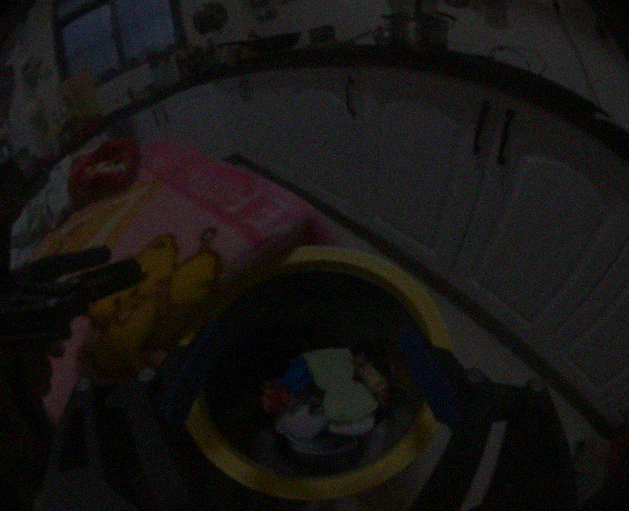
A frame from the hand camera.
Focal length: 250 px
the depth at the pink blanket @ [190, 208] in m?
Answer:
about 0.323 meters
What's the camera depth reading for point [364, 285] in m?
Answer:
about 0.296 meters
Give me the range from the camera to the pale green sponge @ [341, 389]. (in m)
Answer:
about 0.335 meters
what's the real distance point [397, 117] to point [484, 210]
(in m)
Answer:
about 0.326 meters
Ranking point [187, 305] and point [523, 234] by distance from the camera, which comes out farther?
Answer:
point [523, 234]
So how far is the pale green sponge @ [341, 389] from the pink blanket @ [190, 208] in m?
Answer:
about 0.344 meters
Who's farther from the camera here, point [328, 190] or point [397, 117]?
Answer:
point [328, 190]
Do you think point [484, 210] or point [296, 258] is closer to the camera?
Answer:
point [296, 258]
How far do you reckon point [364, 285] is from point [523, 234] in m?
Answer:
about 0.455 meters
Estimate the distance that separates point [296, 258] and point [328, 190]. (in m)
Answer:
about 0.777 meters
